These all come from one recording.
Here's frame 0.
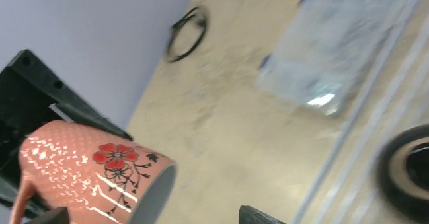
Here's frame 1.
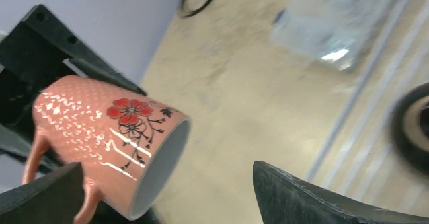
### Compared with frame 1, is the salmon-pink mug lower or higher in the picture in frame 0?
lower

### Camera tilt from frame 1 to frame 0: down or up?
up

